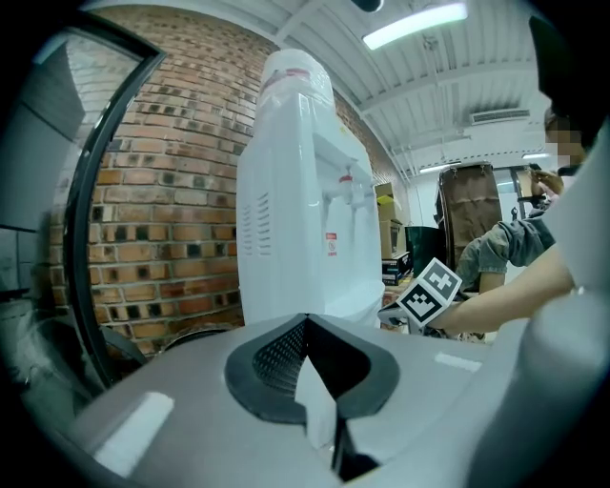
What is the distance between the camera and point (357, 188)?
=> 30.9 cm.
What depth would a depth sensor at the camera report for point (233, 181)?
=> 50.7 cm.
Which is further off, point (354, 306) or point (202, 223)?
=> Point (202, 223).
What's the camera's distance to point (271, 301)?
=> 26.2 cm.
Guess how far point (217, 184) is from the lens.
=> 46.5 cm.
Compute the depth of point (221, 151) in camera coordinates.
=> 46.9 cm.
